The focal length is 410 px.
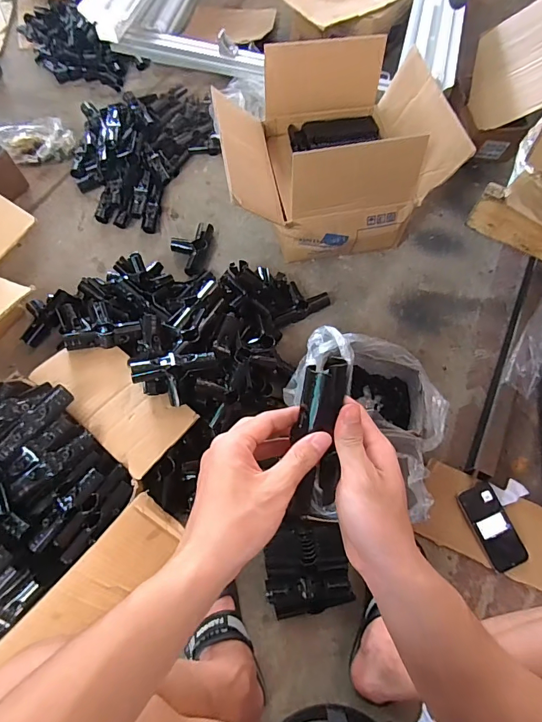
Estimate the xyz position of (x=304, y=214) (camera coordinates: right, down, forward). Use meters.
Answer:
(0.069, -0.300, 0.840)

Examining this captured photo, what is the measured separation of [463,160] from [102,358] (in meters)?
0.767

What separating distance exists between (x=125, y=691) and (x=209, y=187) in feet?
3.428

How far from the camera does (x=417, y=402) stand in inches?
30.02

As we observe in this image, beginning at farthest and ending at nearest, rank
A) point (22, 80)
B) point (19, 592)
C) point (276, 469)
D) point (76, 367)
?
point (22, 80) > point (76, 367) > point (19, 592) > point (276, 469)

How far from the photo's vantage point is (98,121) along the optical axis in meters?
1.063

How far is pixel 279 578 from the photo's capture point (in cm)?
63.8

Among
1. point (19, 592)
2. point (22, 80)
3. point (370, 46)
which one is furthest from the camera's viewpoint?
point (22, 80)

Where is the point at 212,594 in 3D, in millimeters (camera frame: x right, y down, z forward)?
(-38, 152, 259)

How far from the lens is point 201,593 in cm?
25.3

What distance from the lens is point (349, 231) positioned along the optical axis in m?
0.887

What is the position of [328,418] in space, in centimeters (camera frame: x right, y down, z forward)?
(4.8, 4.8, 33.8)

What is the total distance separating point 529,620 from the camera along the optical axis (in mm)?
452

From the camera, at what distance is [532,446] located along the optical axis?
796mm

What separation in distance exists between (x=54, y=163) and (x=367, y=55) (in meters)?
0.793

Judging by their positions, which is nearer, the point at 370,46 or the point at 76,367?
the point at 76,367

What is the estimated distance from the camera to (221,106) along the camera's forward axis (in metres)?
0.857

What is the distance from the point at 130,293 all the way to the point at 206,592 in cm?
63.1

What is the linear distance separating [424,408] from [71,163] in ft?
3.401

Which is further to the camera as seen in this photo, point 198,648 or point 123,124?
point 123,124

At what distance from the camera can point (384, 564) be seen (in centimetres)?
28.8

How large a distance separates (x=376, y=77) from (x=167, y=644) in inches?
44.11
